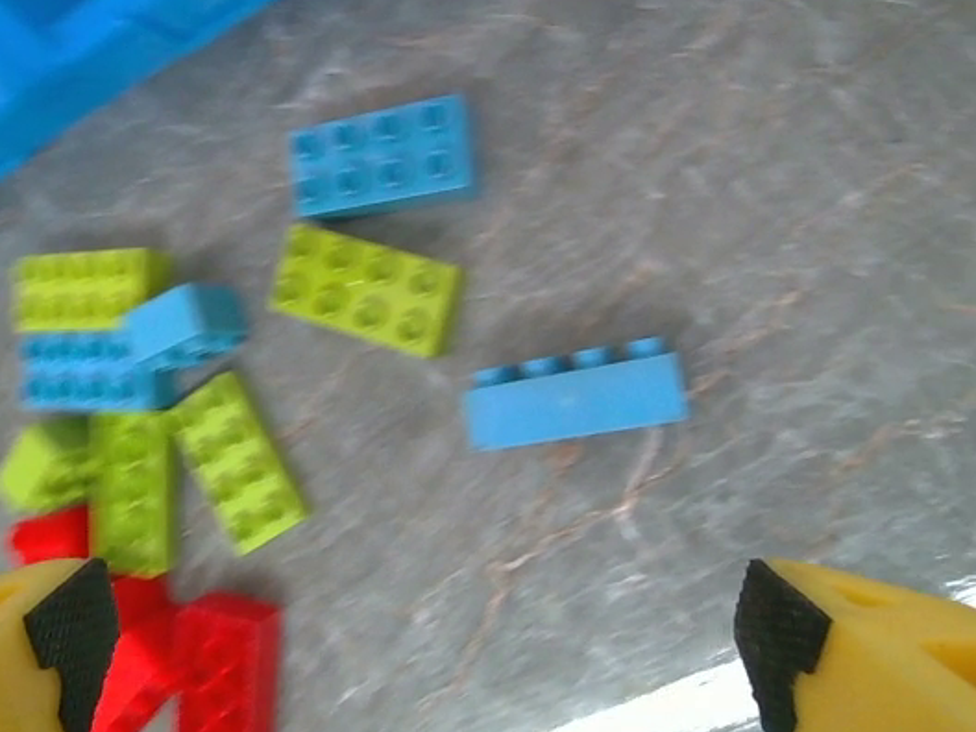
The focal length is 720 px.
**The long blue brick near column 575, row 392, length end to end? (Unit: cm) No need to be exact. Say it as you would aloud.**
Six centimetres

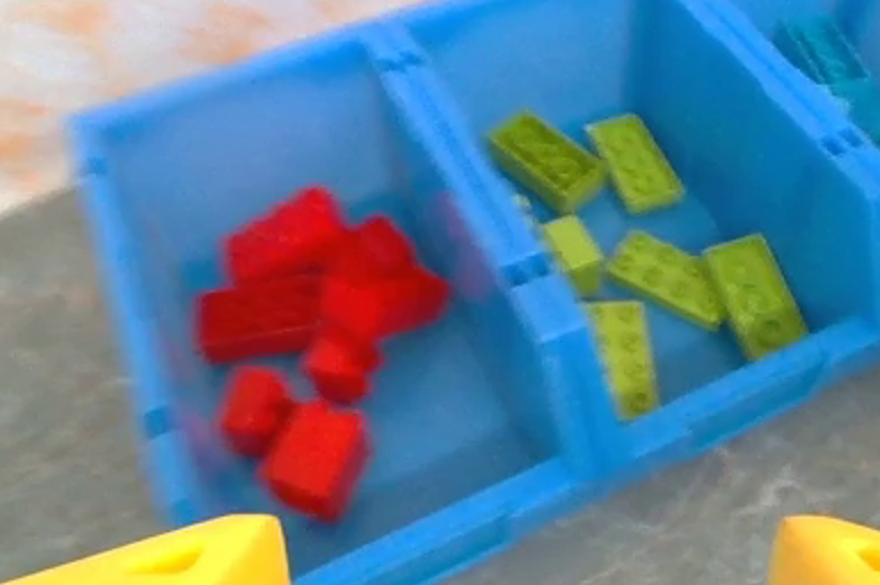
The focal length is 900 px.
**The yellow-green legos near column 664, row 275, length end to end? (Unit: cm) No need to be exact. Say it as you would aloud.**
Six centimetres

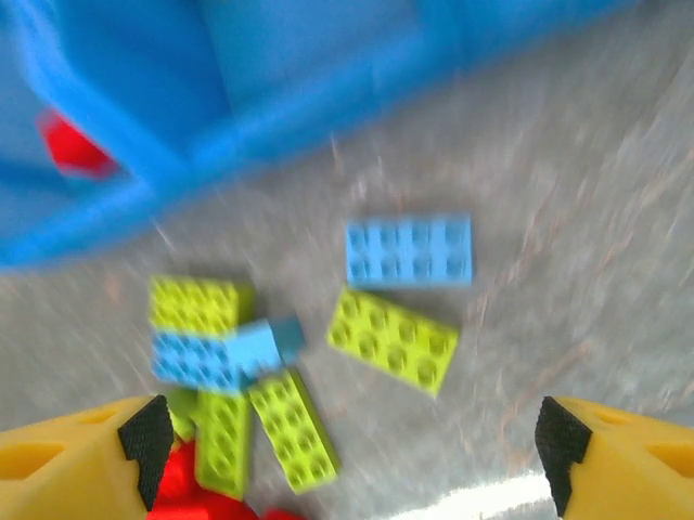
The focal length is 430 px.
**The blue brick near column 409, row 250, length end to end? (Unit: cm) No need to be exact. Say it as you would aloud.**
Six centimetres

